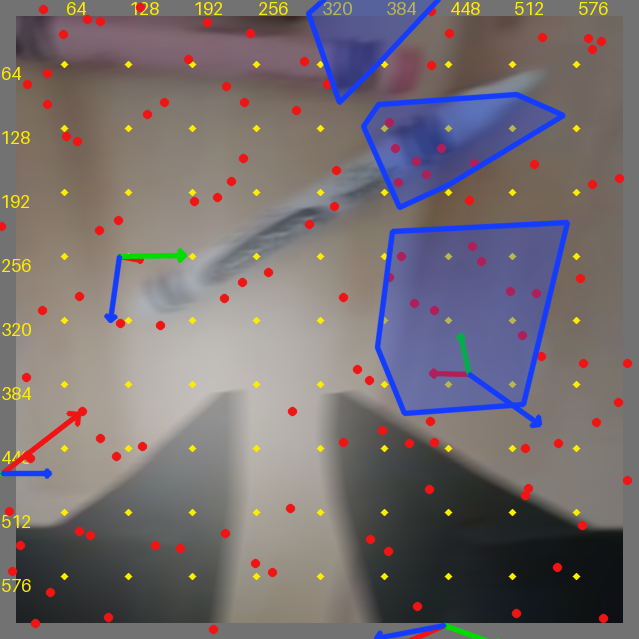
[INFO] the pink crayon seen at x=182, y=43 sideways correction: 22 millimeters left
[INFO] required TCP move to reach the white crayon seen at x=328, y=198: 7 millimeters right, 41 millimeters up, 17 millimeters forward
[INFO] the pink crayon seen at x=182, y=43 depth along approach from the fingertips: 18 millimeters
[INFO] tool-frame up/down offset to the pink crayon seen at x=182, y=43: 70 millimeters up
